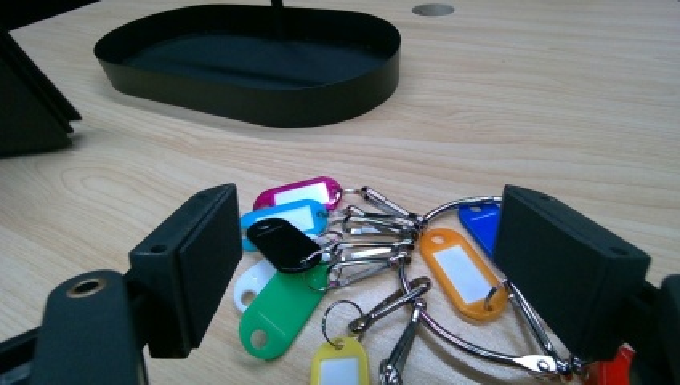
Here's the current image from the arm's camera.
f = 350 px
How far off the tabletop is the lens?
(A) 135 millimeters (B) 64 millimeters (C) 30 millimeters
A
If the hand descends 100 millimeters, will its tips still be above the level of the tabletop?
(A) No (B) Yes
A
